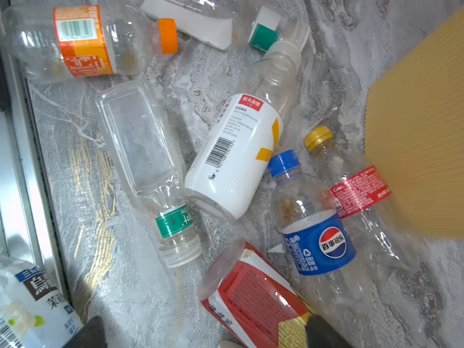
How distant is the blue-capped bottle seen at (x=319, y=244) from the gripper fingertips?
Options: 161 millimetres | 84 millimetres
161 millimetres
gripper pushed 290 millimetres where it points... still short of the white-labelled bottle seen at (x=227, y=169)?
Options: Yes | No
No
How far to the left or right of where the gripper is pointing is the white-labelled bottle seen at (x=227, y=169)?
Options: 22 millimetres right | 22 millimetres left
22 millimetres right
